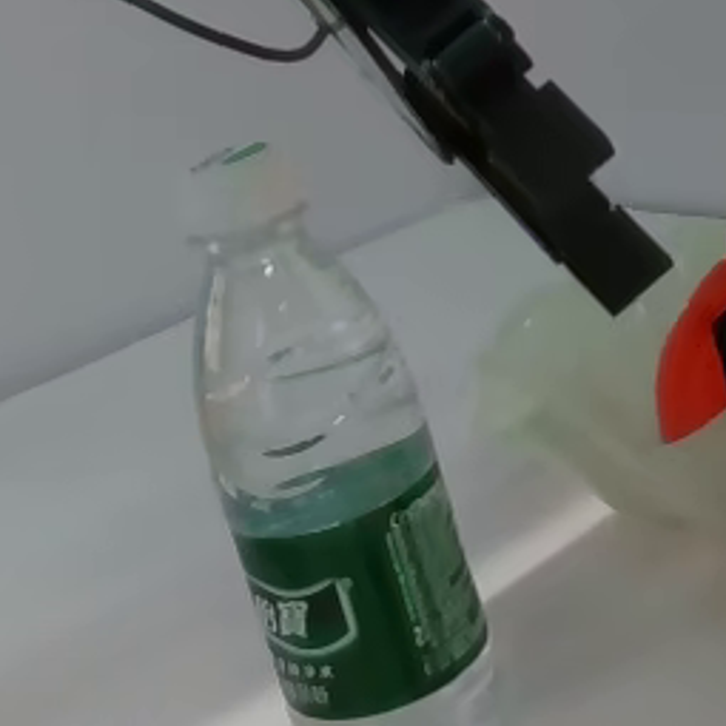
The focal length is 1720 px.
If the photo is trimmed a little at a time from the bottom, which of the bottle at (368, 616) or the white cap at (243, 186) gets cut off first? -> the bottle
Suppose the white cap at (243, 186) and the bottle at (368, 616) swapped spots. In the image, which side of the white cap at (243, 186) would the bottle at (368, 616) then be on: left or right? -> left
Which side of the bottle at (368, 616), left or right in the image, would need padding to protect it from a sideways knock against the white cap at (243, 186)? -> left
